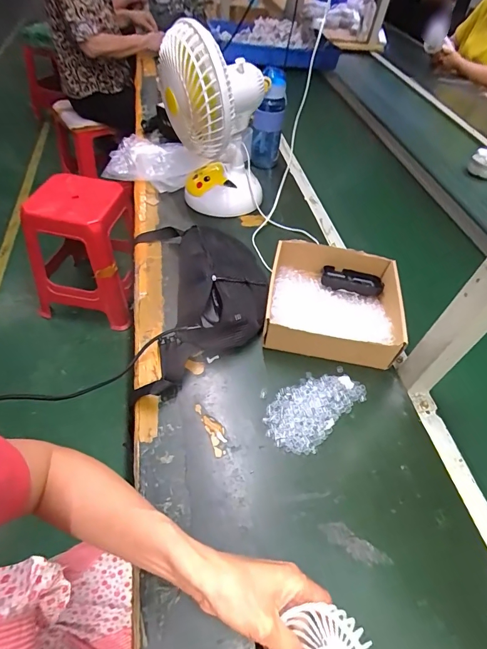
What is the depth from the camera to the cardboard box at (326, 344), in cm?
63.1
